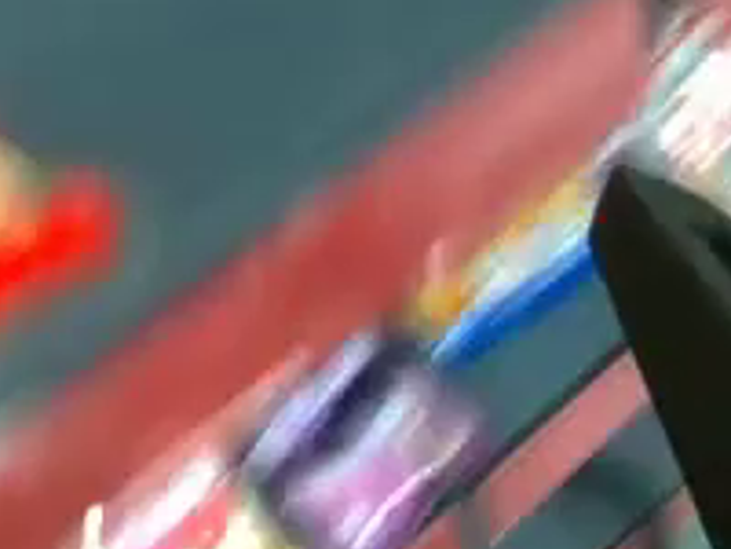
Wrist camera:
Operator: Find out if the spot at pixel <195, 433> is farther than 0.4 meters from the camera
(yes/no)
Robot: no
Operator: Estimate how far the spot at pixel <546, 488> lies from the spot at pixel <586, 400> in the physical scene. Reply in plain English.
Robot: About 0.055 meters apart.
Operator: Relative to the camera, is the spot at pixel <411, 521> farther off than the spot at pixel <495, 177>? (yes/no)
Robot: yes
